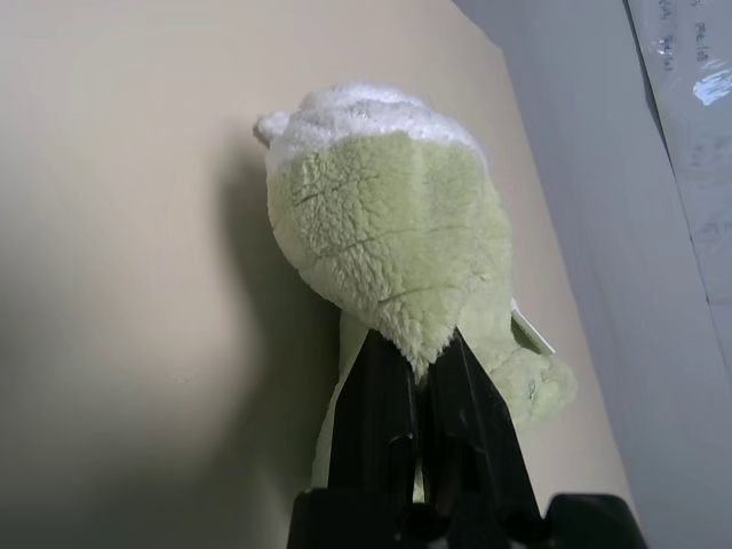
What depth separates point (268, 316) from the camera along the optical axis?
5.23 inches

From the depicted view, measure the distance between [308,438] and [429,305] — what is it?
6.8cm

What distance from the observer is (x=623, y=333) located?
84.2cm

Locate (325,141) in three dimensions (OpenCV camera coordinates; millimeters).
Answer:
(-9, -32, 104)

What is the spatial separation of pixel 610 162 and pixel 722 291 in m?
0.282

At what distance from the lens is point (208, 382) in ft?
0.355

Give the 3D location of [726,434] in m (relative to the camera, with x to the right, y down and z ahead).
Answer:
(0.647, 0.273, 0.802)

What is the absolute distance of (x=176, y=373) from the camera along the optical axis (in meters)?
0.101

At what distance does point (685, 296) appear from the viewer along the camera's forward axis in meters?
0.782

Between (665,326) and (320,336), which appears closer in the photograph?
(320,336)

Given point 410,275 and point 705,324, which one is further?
point 705,324

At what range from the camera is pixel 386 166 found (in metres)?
0.100

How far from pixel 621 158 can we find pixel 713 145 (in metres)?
0.127

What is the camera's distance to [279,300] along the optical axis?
13.9cm

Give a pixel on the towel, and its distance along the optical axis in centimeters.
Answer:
(389, 230), 9.6 centimeters

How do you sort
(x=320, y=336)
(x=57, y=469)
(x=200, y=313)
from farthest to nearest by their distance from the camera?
(x=320, y=336), (x=200, y=313), (x=57, y=469)

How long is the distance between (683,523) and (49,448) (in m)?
1.122

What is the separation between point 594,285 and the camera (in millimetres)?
848
